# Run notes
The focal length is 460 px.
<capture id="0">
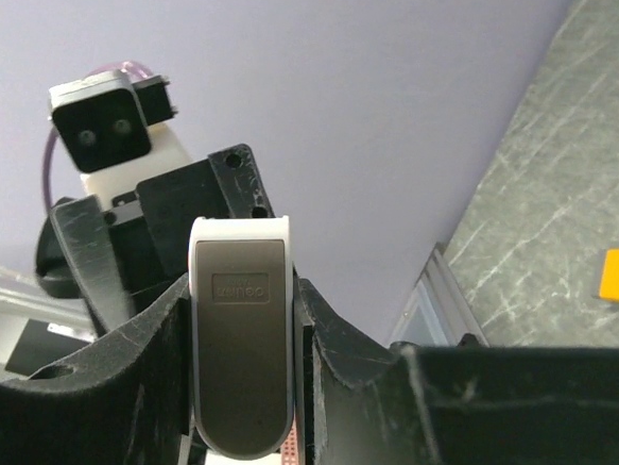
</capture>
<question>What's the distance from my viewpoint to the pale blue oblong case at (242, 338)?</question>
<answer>The depth is 4.8 inches.</answer>
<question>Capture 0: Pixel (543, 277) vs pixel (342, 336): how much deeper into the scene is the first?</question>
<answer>Something like 16.9 inches.</answer>
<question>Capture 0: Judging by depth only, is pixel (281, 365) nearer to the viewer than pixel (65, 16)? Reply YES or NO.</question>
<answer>YES</answer>
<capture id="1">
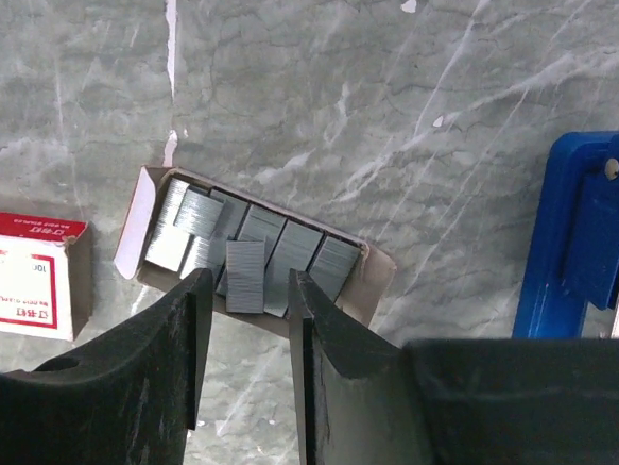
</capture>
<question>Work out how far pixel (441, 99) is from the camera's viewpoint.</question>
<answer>Depth: 5.8 inches.</answer>
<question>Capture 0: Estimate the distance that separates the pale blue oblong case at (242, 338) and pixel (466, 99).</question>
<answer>The distance is about 24.8 inches.</answer>
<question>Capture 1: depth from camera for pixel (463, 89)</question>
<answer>About 5.7 inches.</answer>
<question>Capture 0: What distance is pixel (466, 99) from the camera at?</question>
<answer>Depth: 26.1 inches.</answer>
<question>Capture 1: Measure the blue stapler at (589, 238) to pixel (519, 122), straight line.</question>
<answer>About 1.6 inches.</answer>
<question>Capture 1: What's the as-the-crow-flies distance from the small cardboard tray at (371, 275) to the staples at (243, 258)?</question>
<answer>Approximately 1.7 inches.</answer>
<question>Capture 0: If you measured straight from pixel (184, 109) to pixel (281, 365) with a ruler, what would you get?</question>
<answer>Looks like 23.7 inches.</answer>
